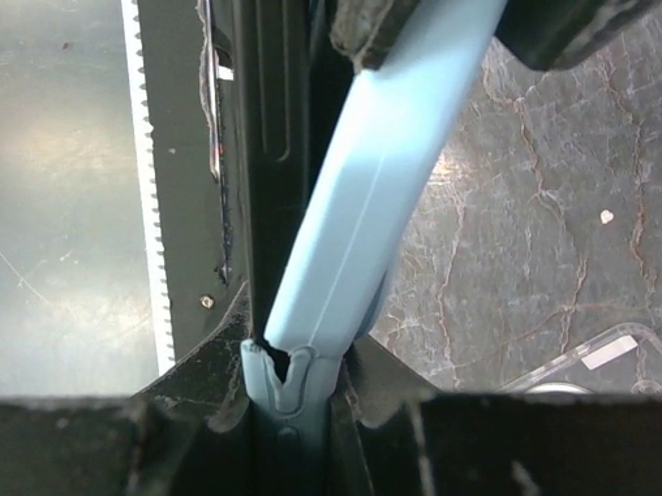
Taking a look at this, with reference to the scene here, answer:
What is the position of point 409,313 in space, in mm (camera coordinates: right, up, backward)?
(50, -41, -365)

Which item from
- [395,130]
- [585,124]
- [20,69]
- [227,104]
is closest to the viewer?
[395,130]

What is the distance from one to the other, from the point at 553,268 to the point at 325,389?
280mm

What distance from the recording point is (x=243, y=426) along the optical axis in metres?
0.07

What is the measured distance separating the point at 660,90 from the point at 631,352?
0.474 feet

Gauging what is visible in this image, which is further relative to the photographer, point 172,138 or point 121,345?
point 121,345

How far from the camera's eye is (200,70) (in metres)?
0.35

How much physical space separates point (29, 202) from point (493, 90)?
0.36 meters

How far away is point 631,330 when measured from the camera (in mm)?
317

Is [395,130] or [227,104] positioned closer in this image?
[395,130]

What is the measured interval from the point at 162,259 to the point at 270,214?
1.174 feet

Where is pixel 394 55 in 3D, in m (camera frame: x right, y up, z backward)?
(0.006, 0.019, -0.055)

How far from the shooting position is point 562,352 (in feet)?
1.12

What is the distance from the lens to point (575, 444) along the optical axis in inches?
1.34

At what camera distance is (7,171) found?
0.43 metres

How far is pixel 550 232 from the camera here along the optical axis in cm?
32.2

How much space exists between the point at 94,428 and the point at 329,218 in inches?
1.41

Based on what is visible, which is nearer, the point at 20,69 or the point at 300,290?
the point at 300,290

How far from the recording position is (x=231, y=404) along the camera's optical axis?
0.07 meters

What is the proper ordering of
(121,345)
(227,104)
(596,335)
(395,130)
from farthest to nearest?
(121,345)
(227,104)
(596,335)
(395,130)

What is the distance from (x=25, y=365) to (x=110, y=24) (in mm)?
318

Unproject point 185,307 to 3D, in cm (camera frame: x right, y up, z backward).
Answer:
(-10.9, -4.5, -41.7)

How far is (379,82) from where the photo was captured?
0.183 ft
